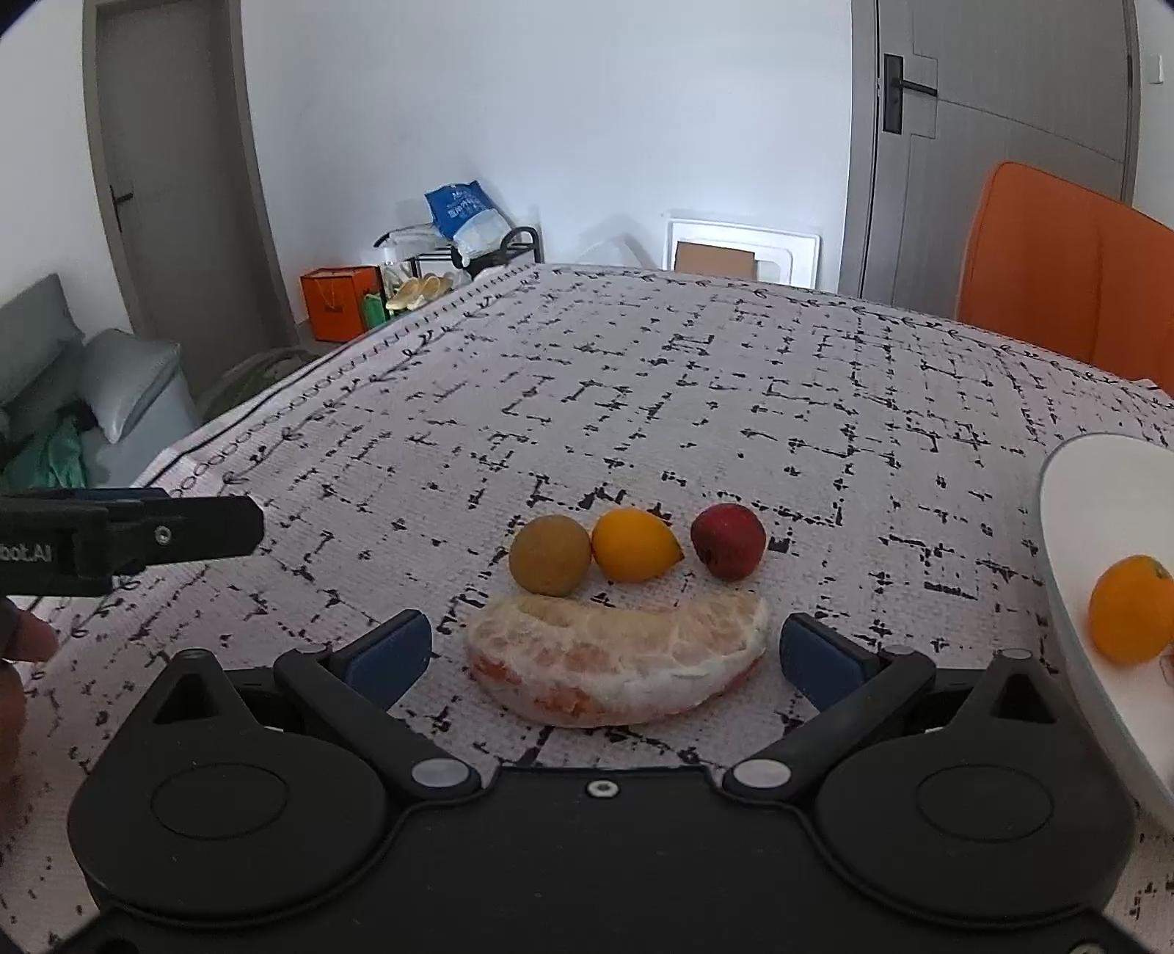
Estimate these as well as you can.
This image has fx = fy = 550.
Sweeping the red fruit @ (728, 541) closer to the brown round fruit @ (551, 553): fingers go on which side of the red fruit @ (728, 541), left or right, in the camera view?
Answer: right
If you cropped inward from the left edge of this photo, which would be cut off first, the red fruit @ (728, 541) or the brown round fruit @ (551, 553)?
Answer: the brown round fruit
